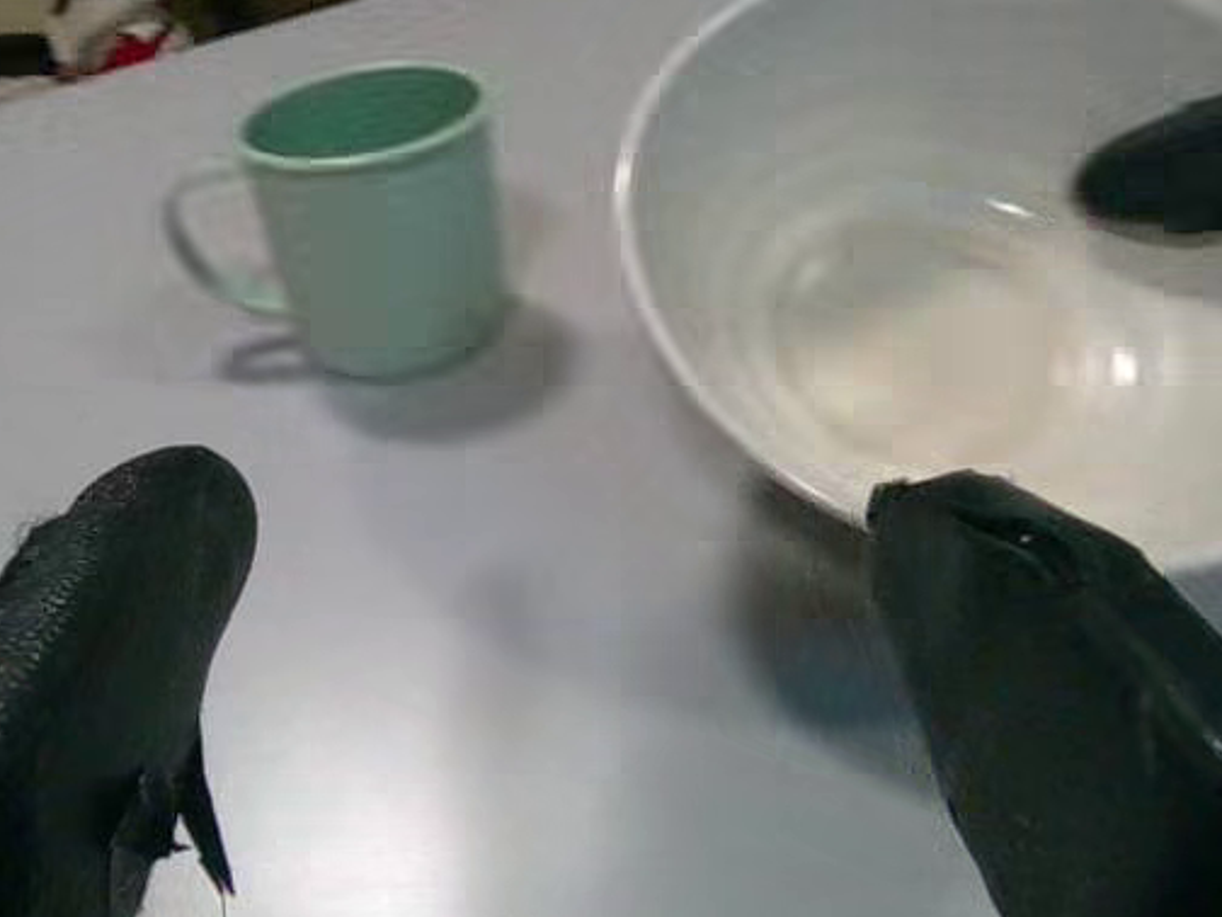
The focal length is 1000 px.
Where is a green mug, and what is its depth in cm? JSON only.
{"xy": [367, 209], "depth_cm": 27.8}
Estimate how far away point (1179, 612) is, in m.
0.07
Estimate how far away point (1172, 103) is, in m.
0.22
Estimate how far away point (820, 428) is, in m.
0.23
